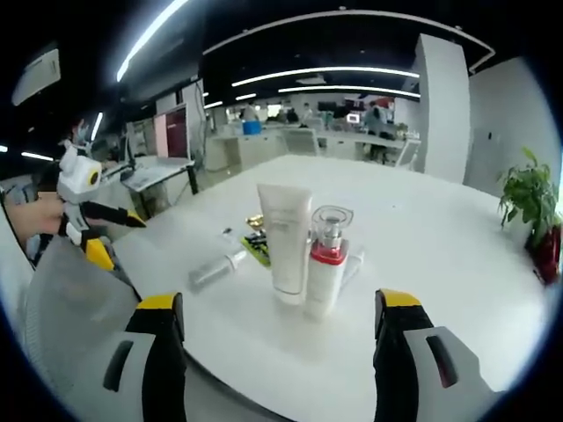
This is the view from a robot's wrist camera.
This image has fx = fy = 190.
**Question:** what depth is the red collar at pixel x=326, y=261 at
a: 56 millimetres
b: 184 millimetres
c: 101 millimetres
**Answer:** b

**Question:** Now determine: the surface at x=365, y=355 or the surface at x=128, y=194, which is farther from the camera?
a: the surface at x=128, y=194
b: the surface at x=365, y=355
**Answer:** a

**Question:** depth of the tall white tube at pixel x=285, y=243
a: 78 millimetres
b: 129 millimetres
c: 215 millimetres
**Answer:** c

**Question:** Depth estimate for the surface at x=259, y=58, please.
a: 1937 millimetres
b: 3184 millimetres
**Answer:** b

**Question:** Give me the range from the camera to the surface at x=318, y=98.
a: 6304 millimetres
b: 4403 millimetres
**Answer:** b

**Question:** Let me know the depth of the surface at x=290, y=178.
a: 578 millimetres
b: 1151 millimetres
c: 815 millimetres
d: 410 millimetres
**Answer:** c

